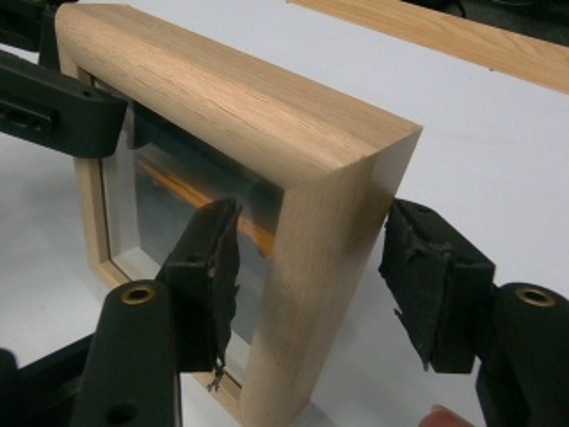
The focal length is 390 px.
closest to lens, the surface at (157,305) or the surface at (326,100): the surface at (157,305)
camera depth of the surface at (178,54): 9 cm
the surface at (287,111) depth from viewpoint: 8 cm
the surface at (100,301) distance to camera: 19 cm
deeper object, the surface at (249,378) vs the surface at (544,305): the surface at (249,378)
